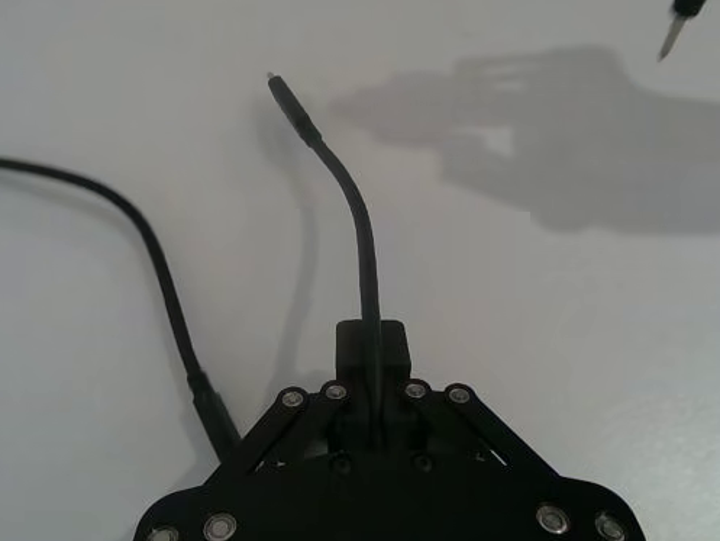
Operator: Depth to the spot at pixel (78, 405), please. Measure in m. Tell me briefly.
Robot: I'd estimate 0.194 m.
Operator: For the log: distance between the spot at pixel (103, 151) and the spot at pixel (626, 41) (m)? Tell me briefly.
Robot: approx 0.241 m
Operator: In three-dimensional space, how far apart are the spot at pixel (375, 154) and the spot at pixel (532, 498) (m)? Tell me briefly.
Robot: Estimated: 0.159 m.
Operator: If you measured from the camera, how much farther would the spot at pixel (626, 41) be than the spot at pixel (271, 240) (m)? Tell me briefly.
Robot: Something like 0.051 m.
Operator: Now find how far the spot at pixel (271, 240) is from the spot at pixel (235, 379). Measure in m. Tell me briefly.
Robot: Somewhere around 0.055 m.
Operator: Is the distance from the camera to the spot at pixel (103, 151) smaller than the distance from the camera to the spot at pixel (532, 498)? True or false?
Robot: false
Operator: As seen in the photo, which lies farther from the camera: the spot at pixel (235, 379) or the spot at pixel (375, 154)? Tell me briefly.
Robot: I think the spot at pixel (375, 154).
